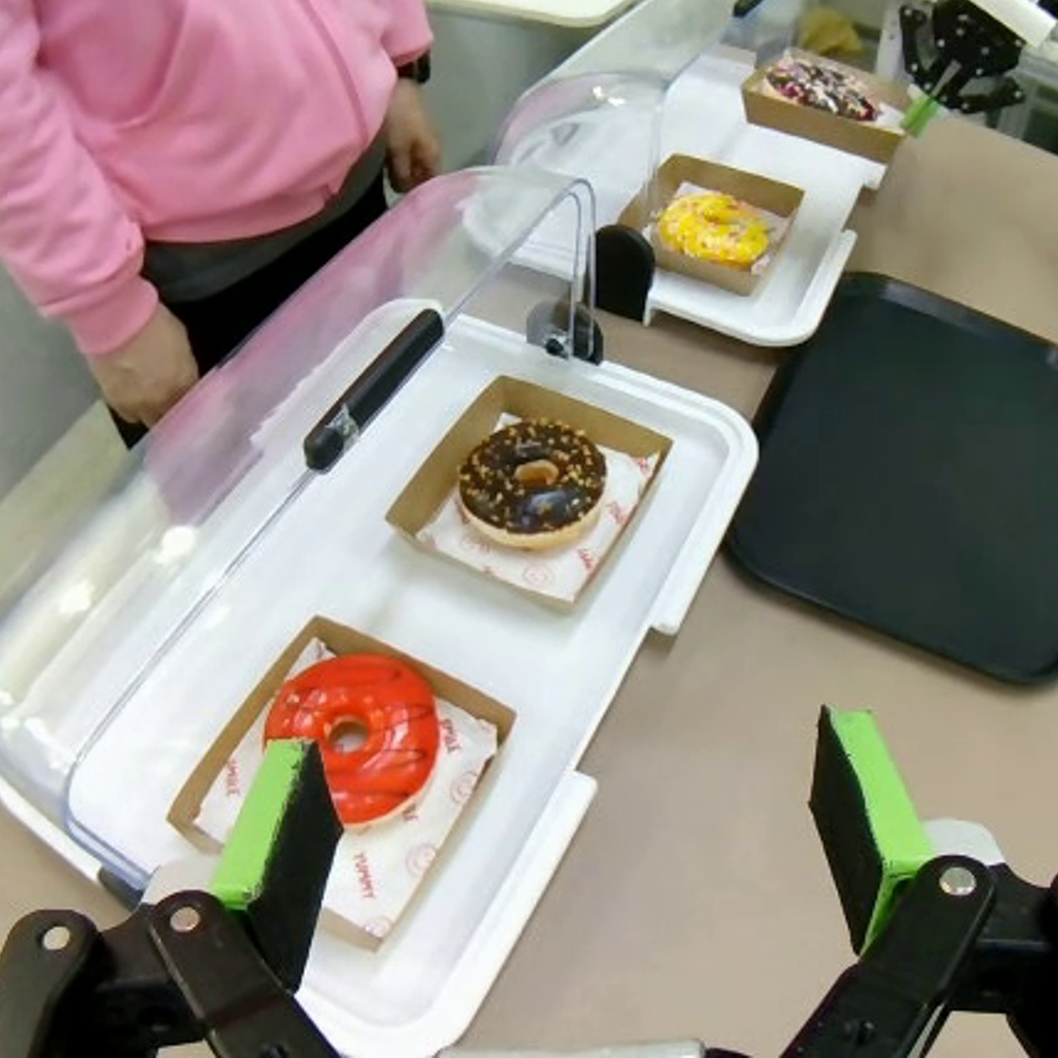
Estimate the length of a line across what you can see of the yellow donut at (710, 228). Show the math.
Physical size ≈ 9.2 cm
Edges: (663, 213), (768, 243)
Apparent size = √((768 - 663)² + (243 - 213)²) = 109 px
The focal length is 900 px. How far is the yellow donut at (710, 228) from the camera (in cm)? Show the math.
Distance = focal length × physical size / apparent size = 900 × 9.2 / 109 = 76.0 cm
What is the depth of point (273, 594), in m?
0.531
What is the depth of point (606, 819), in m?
0.447
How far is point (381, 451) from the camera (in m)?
0.603
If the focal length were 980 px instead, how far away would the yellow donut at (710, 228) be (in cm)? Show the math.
Distance = focal length × physical size / apparent size = 980 × 9.2 / 109 = 82.7 cm
